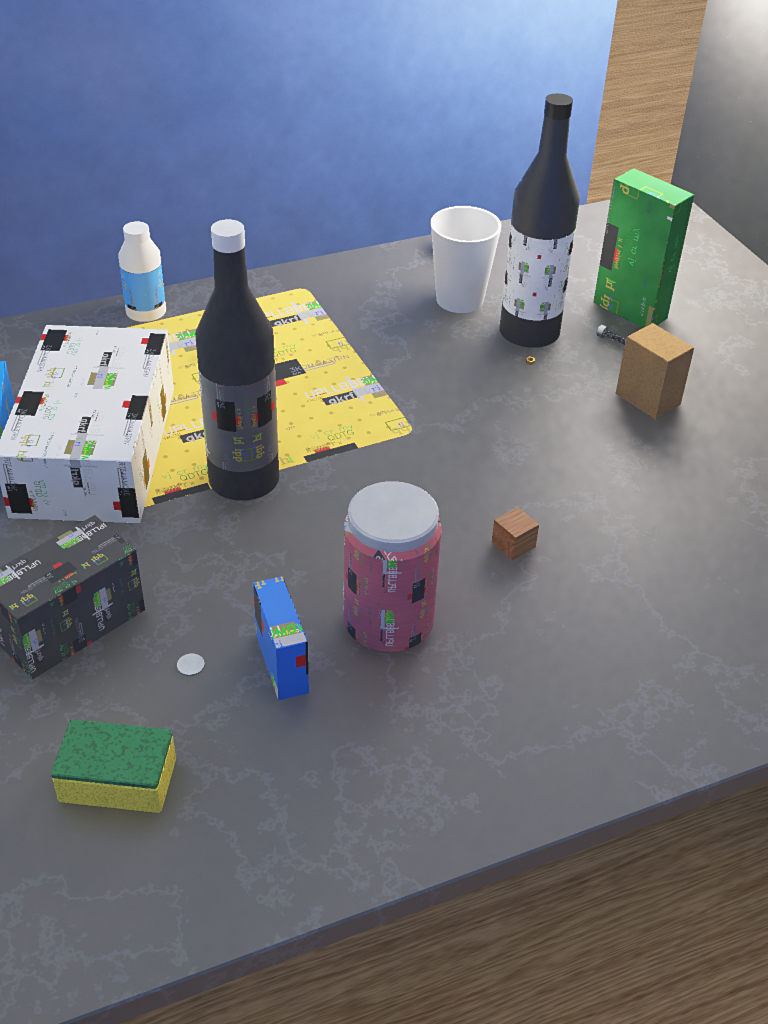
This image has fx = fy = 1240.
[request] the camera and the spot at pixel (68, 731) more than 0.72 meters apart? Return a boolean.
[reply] True
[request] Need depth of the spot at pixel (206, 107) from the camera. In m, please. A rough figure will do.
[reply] 1.7 meters
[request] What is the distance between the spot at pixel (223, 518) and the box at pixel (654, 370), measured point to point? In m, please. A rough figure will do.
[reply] 0.5 meters
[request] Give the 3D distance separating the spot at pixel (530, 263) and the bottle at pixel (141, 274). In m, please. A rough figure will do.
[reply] 0.5 meters
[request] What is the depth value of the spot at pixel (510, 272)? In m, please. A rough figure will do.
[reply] 1.5 meters
